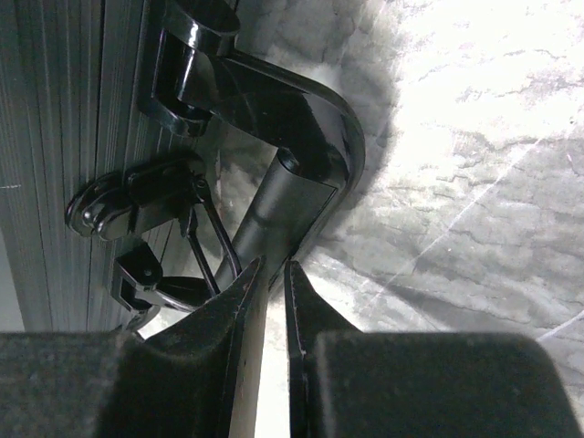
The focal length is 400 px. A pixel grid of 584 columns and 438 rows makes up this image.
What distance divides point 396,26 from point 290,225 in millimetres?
69

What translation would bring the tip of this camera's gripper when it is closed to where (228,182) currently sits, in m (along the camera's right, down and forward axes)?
(-0.023, -0.035, 0.035)

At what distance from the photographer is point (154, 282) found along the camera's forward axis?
17.7 centimetres

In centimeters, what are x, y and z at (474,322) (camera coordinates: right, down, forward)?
(5.8, 3.3, 12.6)

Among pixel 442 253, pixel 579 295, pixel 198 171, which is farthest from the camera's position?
pixel 198 171

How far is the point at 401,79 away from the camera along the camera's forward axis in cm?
11.2

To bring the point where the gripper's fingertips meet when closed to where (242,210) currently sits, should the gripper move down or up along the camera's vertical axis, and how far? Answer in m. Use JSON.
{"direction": "up", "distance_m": 0.022}

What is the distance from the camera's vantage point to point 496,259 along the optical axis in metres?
0.11

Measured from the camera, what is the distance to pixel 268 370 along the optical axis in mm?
226

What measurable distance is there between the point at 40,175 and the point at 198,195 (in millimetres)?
53

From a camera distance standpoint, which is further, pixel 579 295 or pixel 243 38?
pixel 243 38

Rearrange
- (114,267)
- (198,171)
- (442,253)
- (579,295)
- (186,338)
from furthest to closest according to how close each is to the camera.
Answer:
1. (114,267)
2. (198,171)
3. (442,253)
4. (579,295)
5. (186,338)

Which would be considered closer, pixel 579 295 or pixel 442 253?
pixel 579 295

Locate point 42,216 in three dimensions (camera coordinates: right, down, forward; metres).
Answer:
(-0.078, -0.001, 0.122)

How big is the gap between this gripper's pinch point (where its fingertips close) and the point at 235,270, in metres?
0.02

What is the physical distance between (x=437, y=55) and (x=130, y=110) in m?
0.09

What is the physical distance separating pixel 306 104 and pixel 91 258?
4.38 inches

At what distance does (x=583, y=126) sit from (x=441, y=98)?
3.3 cm

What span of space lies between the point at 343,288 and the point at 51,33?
125mm

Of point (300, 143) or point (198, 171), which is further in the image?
point (198, 171)

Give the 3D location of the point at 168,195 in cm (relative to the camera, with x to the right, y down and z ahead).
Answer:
(-4.4, -0.8, 14.2)

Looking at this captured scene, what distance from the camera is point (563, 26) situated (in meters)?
0.08

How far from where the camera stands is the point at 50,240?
134 mm

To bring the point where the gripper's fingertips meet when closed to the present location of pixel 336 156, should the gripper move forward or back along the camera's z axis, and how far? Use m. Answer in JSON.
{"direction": "back", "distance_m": 0.032}

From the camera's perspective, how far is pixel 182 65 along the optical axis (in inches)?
3.95

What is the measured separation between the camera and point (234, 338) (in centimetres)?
7.6

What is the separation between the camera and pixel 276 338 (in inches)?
8.11
